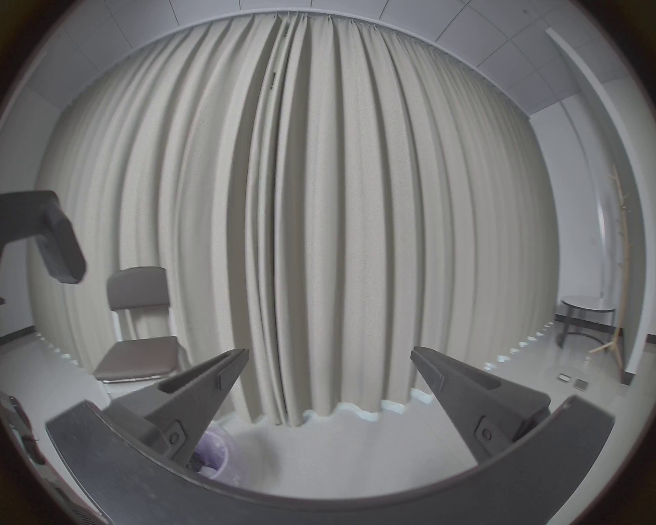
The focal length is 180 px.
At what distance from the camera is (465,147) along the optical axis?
0.814m

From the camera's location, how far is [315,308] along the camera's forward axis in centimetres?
73.1

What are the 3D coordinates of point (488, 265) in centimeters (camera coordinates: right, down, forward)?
(99.1, 1.3, 85.6)

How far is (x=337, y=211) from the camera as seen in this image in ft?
2.420

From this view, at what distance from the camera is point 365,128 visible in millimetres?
724

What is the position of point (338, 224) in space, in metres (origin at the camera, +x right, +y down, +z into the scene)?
(0.048, -0.166, 0.747)

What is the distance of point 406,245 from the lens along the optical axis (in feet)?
2.489

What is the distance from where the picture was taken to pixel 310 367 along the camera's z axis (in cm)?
76.9

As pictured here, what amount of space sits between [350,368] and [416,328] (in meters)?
0.383

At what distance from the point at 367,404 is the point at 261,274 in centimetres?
83.7

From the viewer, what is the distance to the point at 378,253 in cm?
73.1

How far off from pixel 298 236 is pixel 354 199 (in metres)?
0.295

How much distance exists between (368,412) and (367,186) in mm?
1161

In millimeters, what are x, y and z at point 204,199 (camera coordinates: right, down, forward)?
(-538, -279, 653)

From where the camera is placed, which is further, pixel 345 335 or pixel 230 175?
pixel 345 335

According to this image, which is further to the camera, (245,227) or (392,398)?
(392,398)

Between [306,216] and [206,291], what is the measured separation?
21.52 inches

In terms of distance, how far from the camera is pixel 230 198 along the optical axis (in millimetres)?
625

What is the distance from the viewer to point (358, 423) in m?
0.709

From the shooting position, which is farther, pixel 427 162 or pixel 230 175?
pixel 427 162

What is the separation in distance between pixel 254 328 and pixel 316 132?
0.903 meters
